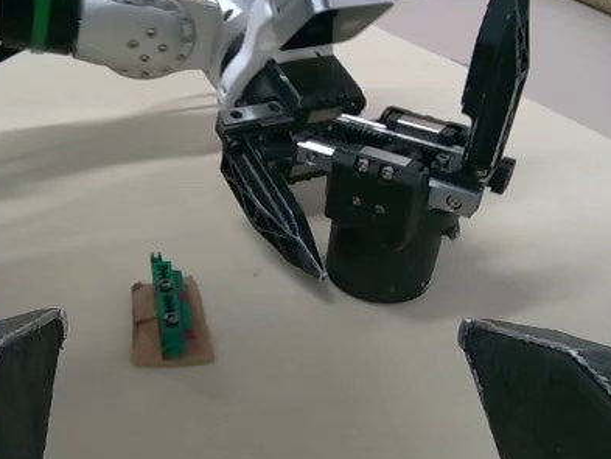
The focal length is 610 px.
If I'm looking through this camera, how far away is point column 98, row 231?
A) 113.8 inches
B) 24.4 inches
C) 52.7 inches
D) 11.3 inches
D)
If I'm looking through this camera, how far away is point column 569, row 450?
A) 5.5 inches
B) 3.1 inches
B)
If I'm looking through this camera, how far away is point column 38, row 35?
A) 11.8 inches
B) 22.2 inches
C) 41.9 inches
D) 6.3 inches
A)
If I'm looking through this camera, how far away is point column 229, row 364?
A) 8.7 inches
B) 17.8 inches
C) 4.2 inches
A)
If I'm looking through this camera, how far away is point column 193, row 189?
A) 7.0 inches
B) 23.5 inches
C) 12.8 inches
C)
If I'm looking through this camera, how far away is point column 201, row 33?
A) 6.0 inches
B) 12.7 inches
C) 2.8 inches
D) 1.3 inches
B)
